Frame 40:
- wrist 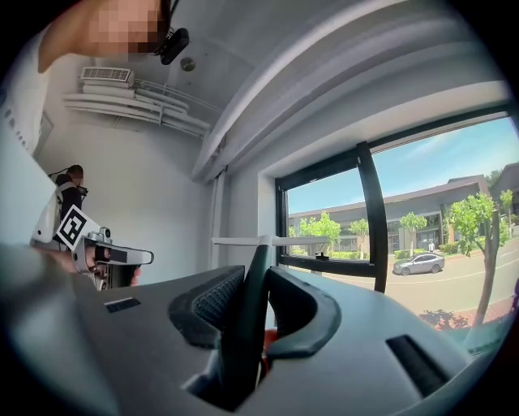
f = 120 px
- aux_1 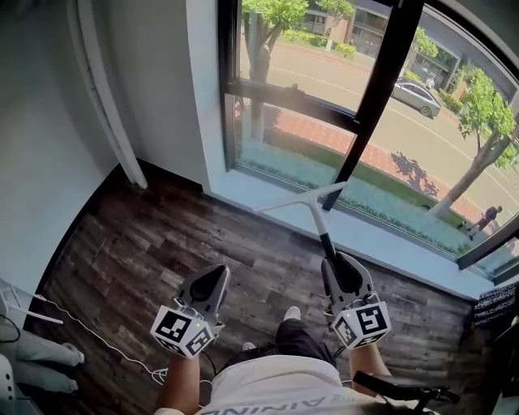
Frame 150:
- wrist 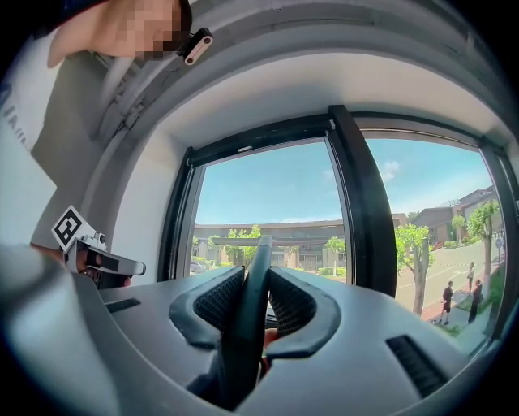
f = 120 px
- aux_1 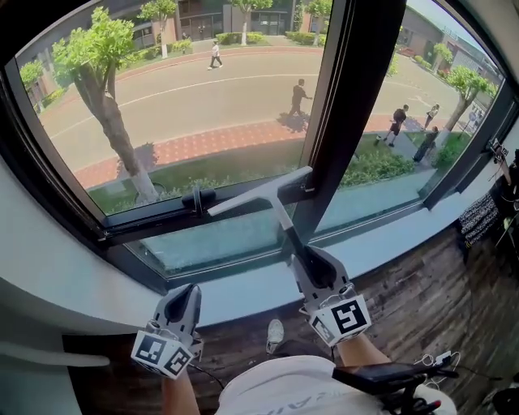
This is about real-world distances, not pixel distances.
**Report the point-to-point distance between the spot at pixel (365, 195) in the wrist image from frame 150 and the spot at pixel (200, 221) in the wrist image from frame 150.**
My estimate is 0.81 metres.

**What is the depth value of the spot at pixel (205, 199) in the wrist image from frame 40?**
The camera is 1.94 metres from the spot at pixel (205, 199) in the wrist image from frame 40.

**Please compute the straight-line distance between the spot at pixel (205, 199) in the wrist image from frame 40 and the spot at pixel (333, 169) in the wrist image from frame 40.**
Around 1.82 metres, point to point.

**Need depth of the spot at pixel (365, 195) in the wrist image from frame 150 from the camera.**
Roughly 0.31 metres from the viewpoint.

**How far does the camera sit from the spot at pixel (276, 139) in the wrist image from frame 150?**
Close to 0.53 metres.

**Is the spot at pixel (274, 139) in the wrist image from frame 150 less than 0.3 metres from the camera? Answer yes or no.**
no

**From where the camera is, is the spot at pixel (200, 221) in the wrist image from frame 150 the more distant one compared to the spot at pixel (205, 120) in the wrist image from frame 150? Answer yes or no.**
yes

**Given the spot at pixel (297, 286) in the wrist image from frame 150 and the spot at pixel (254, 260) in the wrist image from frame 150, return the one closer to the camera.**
The spot at pixel (297, 286) in the wrist image from frame 150, I think.

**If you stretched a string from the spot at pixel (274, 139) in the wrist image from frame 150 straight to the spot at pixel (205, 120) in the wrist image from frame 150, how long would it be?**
0.40 metres or so.

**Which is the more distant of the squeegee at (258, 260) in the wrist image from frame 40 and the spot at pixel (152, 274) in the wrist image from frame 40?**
The spot at pixel (152, 274) in the wrist image from frame 40, by depth.

